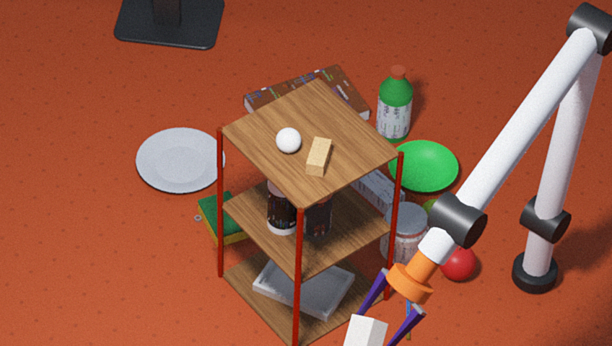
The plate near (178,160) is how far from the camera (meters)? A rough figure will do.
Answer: 3.5 m.
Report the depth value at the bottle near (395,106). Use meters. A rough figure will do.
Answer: 3.5 m.
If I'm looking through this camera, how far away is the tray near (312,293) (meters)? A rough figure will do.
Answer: 3.3 m.
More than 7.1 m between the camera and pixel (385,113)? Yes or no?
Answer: No.
